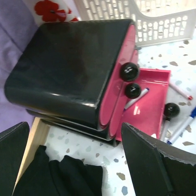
Compute the lateral displacement of the pulled-out pink drawer at (x=150, y=94) from the center of the fingertips. Right 16.1 centimetres
What's the distance from my viewpoint to the pulled-out pink drawer at (x=150, y=94)? 35.8 centimetres
